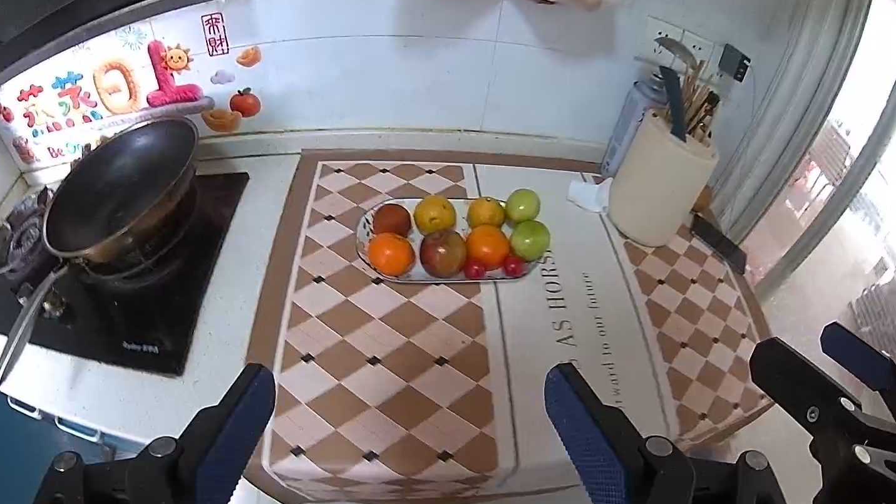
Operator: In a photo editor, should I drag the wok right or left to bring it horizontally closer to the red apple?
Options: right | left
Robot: right
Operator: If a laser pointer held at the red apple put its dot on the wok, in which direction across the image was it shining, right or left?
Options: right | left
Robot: left
